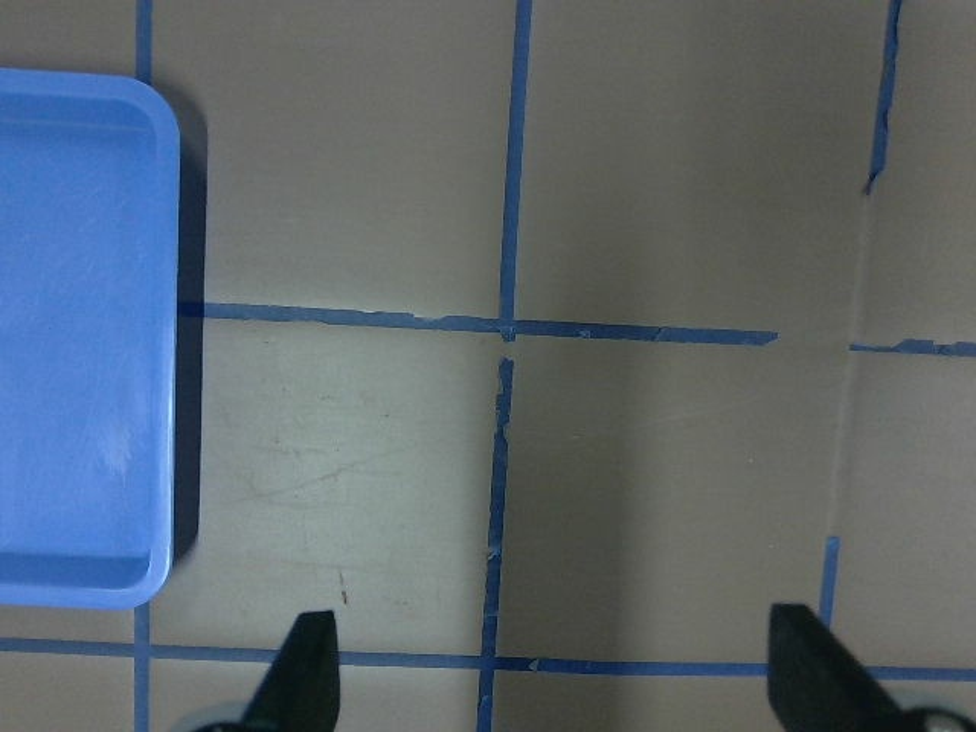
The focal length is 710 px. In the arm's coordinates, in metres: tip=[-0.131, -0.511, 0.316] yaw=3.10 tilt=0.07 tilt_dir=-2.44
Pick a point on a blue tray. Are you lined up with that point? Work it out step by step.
Blue tray: pixel (89, 144)
Spot straight below the gripper: (491, 421)
Error right in the image ≈ -0.254 m
Error up in the image ≈ 0.185 m
Image right, in the arm's axes = (cos(yaw), sin(yaw)) = (cos(3.10), sin(3.10)) = (-0.999, 0.042)
Image up, in the arm's axes = (-sin(yaw), cos(yaw)) = (-0.042, -0.999)
Move = error right · image right + error up · image up = -0.254 · (-0.999, 0.042) + 0.185 · (-0.042, -0.999) = (0.246, -0.195) m
Goal = tip + move = (-0.131, -0.511) + (0.246, -0.195) = (0.115, -0.706) m
Distance to move = √(0.246² + (-0.195)²) = 0.314 m
Lined up (within 0.02 m)? 0.314 ≥ 0.02, so no
